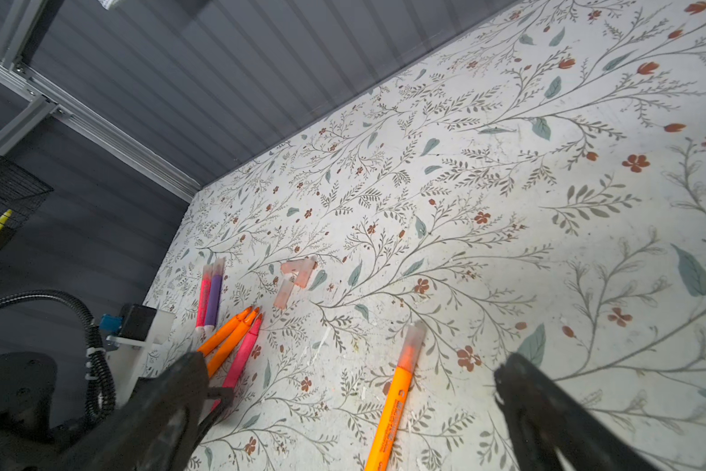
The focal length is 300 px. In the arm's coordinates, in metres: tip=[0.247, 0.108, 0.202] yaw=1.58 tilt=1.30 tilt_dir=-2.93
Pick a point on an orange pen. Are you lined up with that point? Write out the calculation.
Orange pen: pixel (388, 425)
Spot straight below the gripper: (508, 444)
Gap right in the picture ≈ -0.088 m
Gap up in the picture ≈ 0.016 m
Picture right, in the arm's axes = (cos(yaw), sin(yaw)) = (cos(1.58), sin(1.58)) = (-0.009, 1.000)
Picture up, in the arm's axes = (-sin(yaw), cos(yaw)) = (-1.000, -0.009)
Move = gap right × picture right + gap up × picture up = -0.088 × (-0.009, 1.000) + 0.016 × (-1.000, -0.009) = (-0.015, -0.088) m
New position = tip + move = (0.247, 0.108) + (-0.015, -0.088) = (0.232, 0.020) m
Length of the move = √((-0.015)² + (-0.088)²) = 0.089 m
Lined up (within 0.02 m)? 0.089 ≥ 0.02, so no
